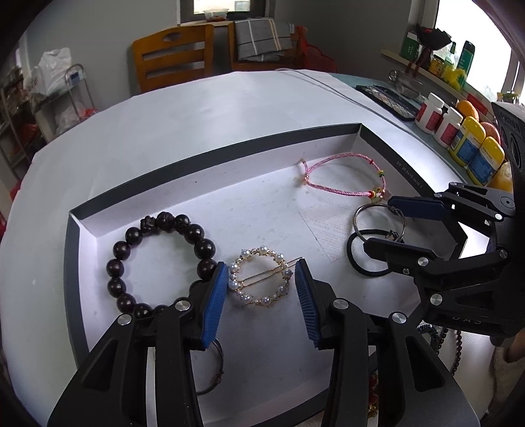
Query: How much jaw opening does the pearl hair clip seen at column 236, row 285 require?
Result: about 0.040 meters
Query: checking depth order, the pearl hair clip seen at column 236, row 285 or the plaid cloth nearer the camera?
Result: the pearl hair clip
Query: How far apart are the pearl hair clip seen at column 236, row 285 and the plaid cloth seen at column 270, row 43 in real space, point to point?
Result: about 1.120 meters
